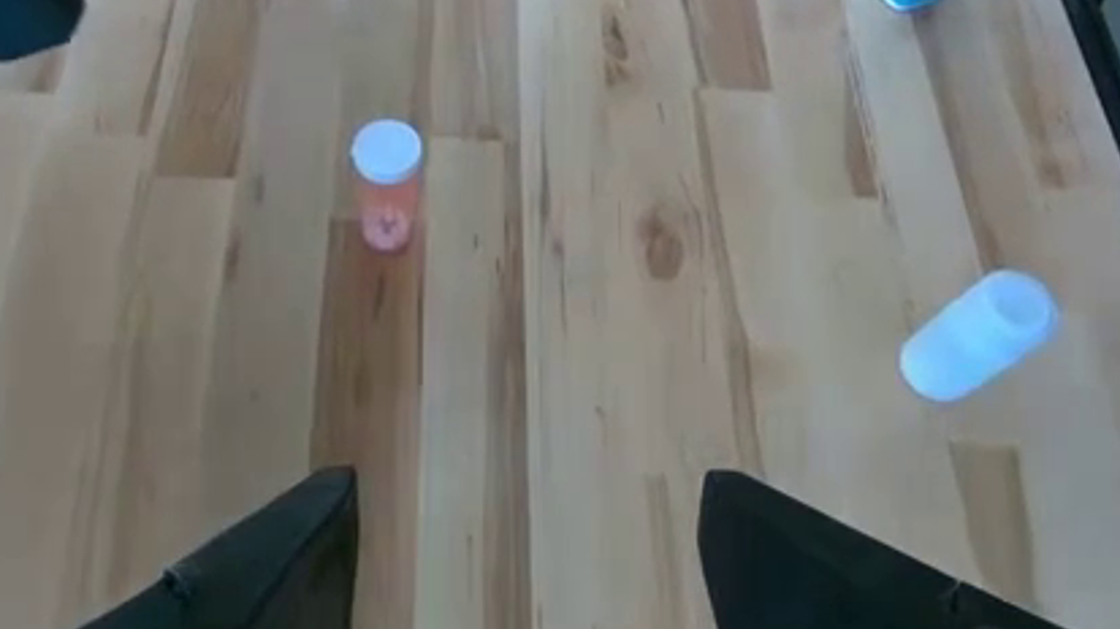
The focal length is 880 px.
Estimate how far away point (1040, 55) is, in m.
0.474
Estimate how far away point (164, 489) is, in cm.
33.8
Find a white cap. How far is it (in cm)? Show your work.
Position in the image: (386, 145)
Endpoints: (351, 151), (421, 151)
Apparent span = 421 - 351 = 70 px
Real span ≈ 2.7 cm
Distance from the camera = focal length × real span / apparent span = 880 × 2.7 / 70 = 33.9 cm
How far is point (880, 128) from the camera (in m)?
0.443
